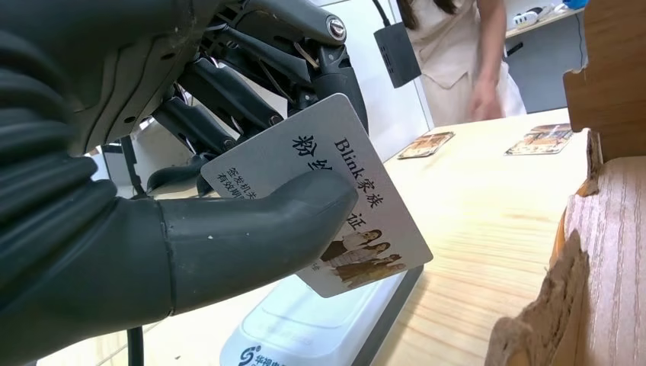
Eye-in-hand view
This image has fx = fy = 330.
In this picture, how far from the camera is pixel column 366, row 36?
Approximately 0.459m.
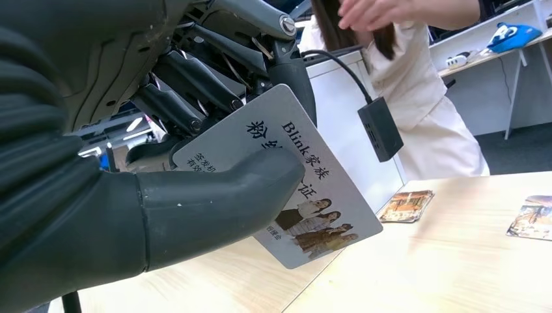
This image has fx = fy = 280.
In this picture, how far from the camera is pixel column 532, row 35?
Approximately 1.748m.
